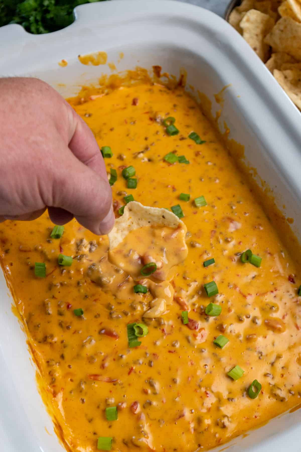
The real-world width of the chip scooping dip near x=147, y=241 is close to 2.1 inches.
